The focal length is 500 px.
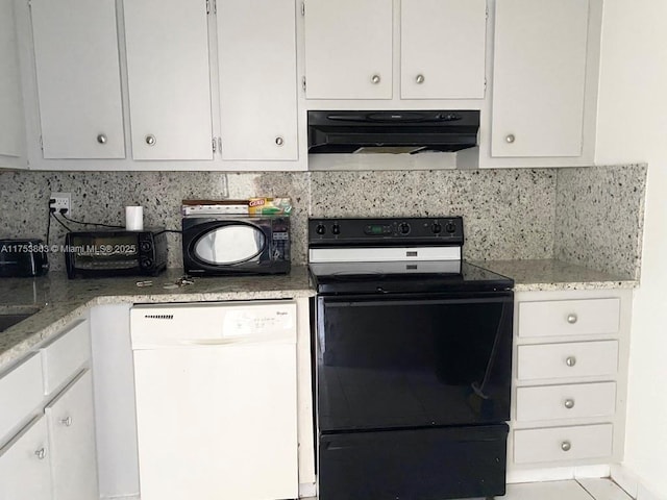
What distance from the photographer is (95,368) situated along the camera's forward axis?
1.87 meters

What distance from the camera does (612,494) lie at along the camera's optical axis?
6.83 feet

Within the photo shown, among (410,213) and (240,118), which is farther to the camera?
(410,213)

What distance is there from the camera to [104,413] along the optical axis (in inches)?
74.3

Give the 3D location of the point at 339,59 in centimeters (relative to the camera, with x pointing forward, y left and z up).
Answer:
(209, -2, 80)

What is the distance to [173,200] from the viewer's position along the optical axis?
93.8 inches

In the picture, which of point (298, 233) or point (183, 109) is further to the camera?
point (298, 233)

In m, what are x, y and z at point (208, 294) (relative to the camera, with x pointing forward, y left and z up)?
(1.87, 0.47, -0.17)

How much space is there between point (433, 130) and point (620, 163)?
2.63ft

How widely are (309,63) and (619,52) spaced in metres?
1.30

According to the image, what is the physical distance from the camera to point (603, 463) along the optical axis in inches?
84.2

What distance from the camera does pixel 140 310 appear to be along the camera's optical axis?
1828mm

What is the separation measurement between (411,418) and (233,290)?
852 mm

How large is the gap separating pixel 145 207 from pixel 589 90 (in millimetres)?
2105

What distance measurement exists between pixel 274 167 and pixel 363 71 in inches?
21.7

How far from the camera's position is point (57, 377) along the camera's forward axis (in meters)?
1.53

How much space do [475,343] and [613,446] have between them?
82cm

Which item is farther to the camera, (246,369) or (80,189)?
(80,189)

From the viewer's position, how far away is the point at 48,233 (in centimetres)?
234

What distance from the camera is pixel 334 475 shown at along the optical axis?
193 cm

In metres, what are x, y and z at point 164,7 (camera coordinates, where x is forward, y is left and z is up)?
(2.01, 0.69, 0.98)
